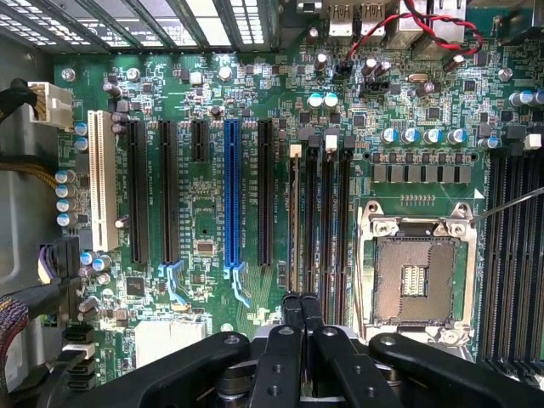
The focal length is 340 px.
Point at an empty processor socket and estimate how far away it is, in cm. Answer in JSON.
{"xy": [416, 276], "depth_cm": 21.3}
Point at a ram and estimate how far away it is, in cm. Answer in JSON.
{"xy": [296, 222], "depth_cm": 21.1}
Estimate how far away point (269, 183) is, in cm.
20.5
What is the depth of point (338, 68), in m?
0.188
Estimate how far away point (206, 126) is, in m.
0.207
